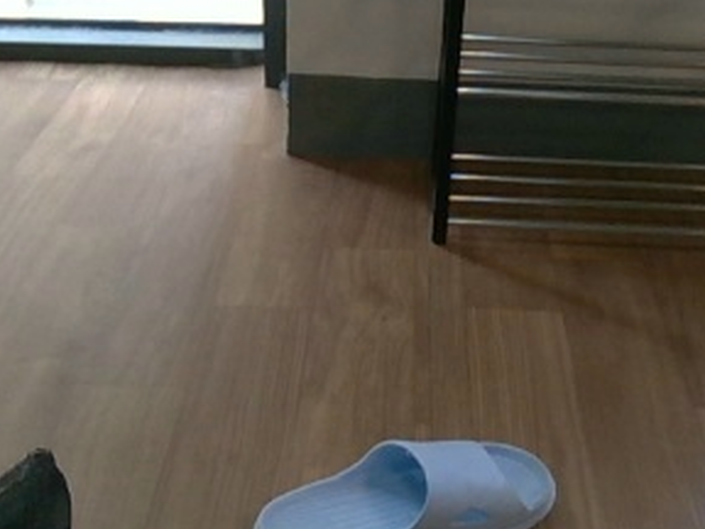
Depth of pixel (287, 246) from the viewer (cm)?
Roughly 113 centimetres
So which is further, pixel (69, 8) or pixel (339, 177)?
Pixel (69, 8)
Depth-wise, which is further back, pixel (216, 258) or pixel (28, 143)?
Pixel (28, 143)
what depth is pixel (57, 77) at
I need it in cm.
Roughly 162 centimetres
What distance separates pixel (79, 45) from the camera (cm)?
Roughly 168 centimetres
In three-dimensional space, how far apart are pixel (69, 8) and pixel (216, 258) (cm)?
Roughly 97 centimetres
